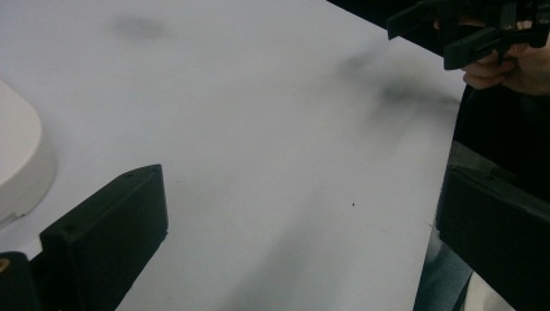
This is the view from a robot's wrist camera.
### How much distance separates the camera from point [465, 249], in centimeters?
approx. 7.8 centimeters

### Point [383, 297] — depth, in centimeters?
approx. 17.2 centimeters

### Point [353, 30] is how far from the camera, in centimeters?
approx. 46.8 centimeters

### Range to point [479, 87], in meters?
approx. 0.314 meters

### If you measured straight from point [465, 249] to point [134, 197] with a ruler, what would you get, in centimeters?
approx. 9.1 centimeters

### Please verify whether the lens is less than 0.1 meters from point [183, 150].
no

